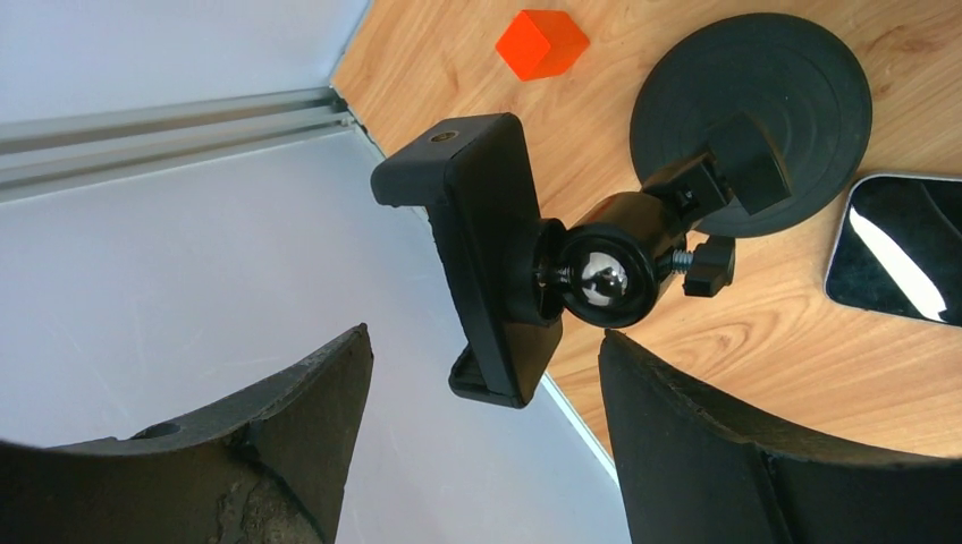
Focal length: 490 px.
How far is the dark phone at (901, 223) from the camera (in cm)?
24.3
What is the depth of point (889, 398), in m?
0.269
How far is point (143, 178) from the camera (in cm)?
33.0
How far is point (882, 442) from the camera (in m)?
0.280
